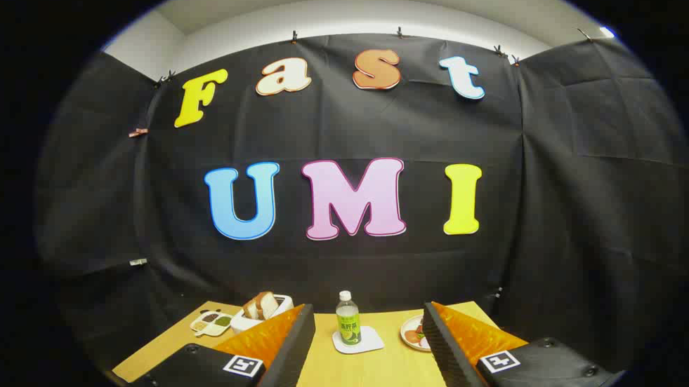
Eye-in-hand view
Operator: I need to know which of the tray @ 211,322 and the white coaster @ 364,341 is farther from the camera.
Robot: The tray sits farther back.
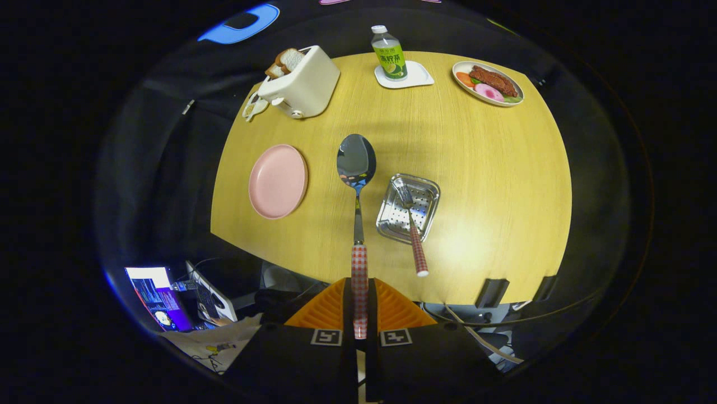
Operator: I need to know which of the yellow wooden table @ 493,185 and the pink plate @ 278,180 is farther from the camera.
Robot: The pink plate sits farther back.
